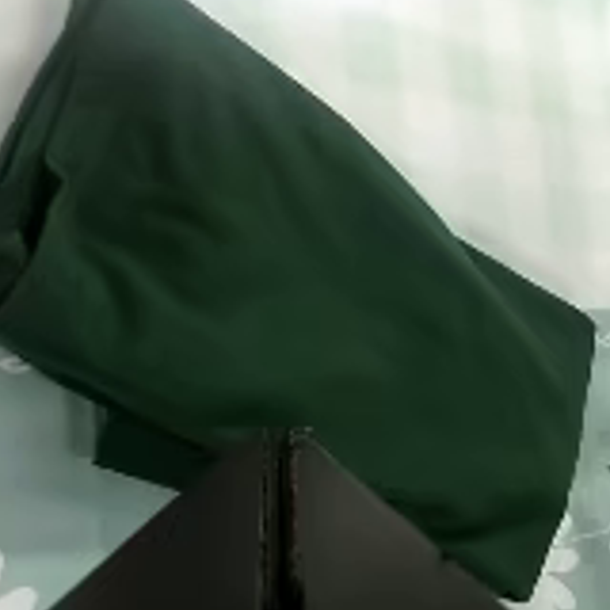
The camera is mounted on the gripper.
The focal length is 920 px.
**Question:** what depth is the surface at (276, 13) at
**Answer:** Approximately 45.4 cm

**Question:** I need to know which of the surface at (505, 482) and the surface at (596, 375) is farther from the camera.
**Answer:** The surface at (596, 375)

**Question:** I'm trying to tell which is farther from the camera, the surface at (470, 550) or the surface at (562, 531).
**Answer:** The surface at (562, 531)

**Question:** depth check: the surface at (24, 36) beyond the surface at (238, 9)?
**Answer:** No

**Question:** What is the direct line distance between the surface at (505, 482) and the surface at (24, 36)?
**Answer:** Approximately 31.5 cm

